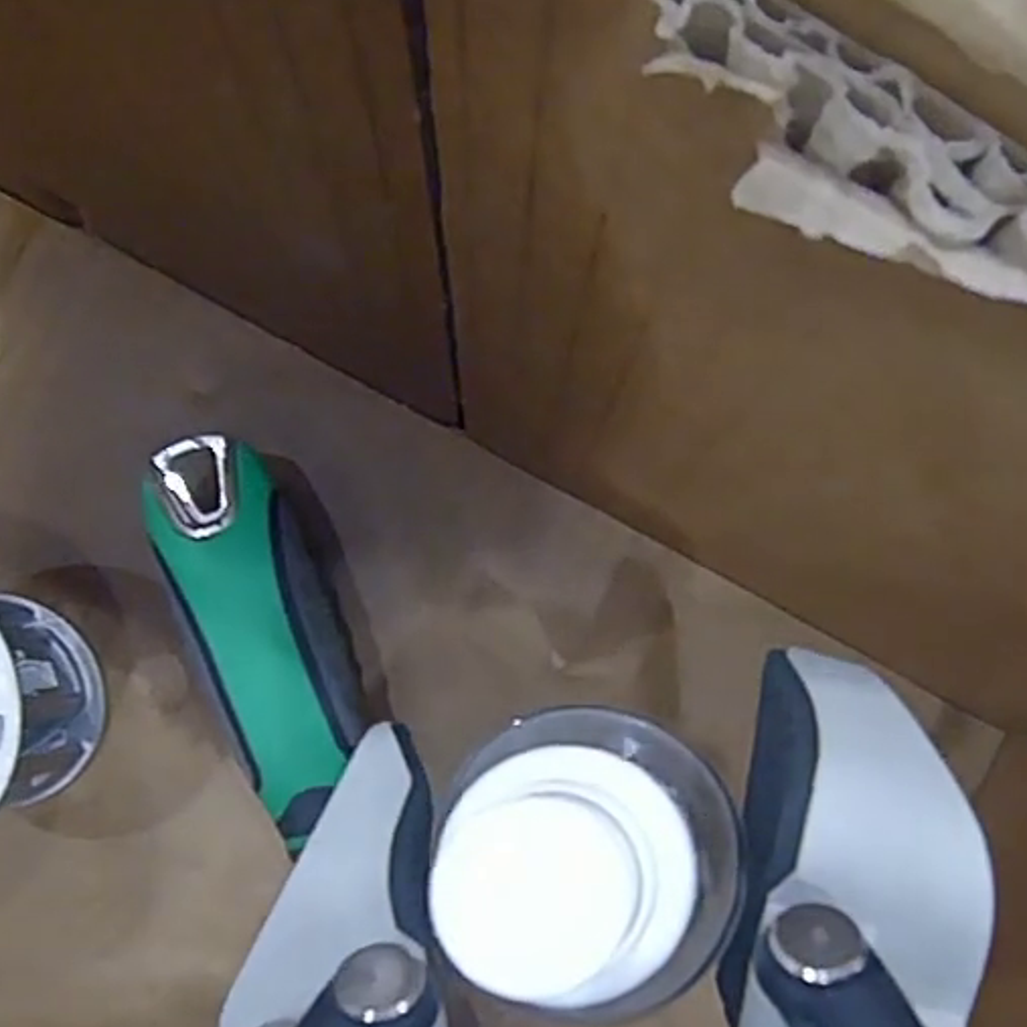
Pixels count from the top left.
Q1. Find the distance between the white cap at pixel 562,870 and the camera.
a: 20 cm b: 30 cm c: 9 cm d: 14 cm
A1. c

